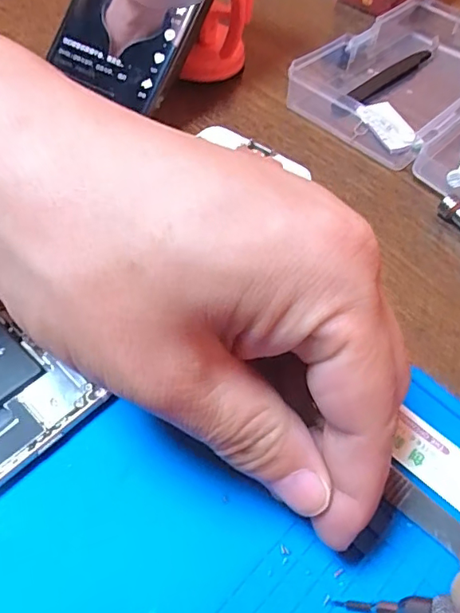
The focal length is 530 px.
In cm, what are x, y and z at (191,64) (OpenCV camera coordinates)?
(-2.3, -14.4, 31.0)

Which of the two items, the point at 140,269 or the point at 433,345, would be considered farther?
the point at 433,345

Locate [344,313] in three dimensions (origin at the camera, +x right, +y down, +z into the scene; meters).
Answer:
(0.025, 0.002, 0.117)

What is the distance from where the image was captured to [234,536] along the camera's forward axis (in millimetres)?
174

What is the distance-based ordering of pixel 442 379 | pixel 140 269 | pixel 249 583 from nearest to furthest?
pixel 140 269, pixel 249 583, pixel 442 379

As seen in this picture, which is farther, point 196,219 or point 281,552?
point 281,552

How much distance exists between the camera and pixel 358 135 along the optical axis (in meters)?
0.298

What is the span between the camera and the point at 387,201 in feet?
0.884

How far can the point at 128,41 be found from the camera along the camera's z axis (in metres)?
0.277

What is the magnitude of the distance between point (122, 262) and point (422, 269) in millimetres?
174

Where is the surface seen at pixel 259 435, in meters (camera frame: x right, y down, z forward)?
(0.008, 0.033, 0.137)

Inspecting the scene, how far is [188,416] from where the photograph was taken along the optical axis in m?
0.129

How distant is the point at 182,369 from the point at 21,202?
4.9 centimetres

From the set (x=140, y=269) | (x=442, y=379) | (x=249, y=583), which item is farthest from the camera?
(x=442, y=379)

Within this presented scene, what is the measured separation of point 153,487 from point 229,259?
0.344 ft

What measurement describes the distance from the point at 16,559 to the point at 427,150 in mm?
257

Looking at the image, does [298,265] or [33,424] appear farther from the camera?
[33,424]

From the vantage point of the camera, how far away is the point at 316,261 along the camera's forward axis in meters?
0.113

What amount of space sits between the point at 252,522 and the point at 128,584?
4.1 cm

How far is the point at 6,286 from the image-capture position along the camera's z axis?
0.400 ft

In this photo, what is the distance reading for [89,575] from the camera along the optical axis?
168 millimetres

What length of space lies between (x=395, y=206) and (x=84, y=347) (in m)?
0.199

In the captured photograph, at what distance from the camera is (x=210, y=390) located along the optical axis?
0.420 ft
